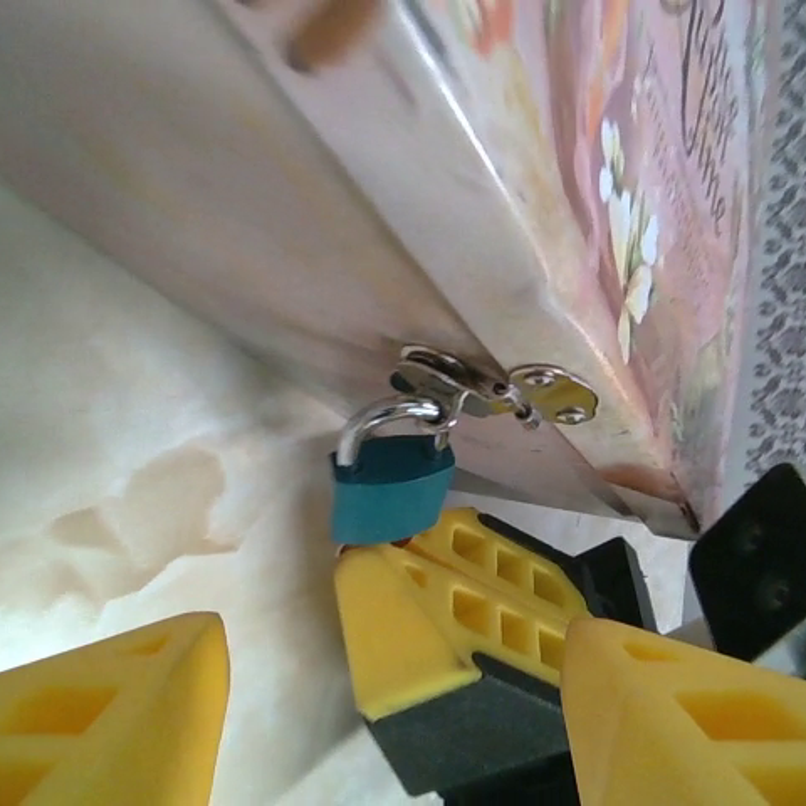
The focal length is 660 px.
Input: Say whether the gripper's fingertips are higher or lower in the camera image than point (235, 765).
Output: Higher.
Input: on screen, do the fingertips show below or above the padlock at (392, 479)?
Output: Below.
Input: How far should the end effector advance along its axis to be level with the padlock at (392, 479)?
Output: 4.0 centimetres.
